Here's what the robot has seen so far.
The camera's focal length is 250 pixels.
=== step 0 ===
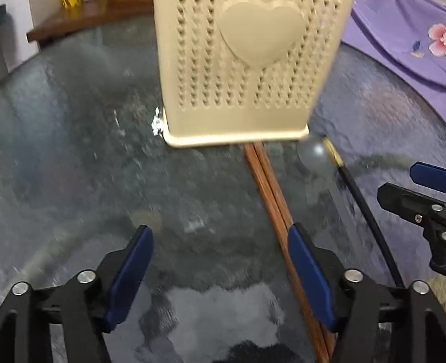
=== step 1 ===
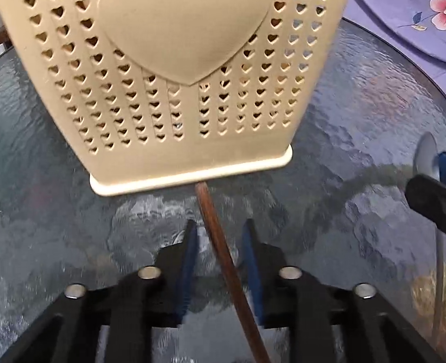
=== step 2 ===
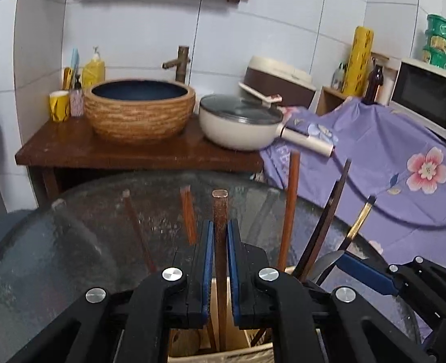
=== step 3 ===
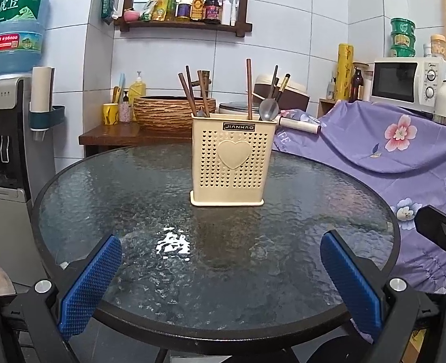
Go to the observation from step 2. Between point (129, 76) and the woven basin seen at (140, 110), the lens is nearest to the woven basin seen at (140, 110).
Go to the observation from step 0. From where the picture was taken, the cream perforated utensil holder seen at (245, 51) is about 14.6 centimeters away.
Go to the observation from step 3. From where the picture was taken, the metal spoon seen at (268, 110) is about 42.6 centimeters away.
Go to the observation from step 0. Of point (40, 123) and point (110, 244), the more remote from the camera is point (40, 123).
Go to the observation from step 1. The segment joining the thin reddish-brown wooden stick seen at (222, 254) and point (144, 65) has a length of 9.6 centimeters.
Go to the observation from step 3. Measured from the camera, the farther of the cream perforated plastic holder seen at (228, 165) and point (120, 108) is point (120, 108).
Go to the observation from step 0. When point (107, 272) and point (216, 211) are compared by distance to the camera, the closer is point (107, 272).
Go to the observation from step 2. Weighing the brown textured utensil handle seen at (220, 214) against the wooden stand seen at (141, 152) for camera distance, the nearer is the brown textured utensil handle.
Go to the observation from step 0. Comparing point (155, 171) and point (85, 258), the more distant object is point (155, 171).
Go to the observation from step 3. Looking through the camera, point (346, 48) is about 118.8 centimeters away.
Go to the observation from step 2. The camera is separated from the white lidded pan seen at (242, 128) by 72.0 centimeters.
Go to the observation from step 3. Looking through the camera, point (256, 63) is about 134.0 centimeters away.
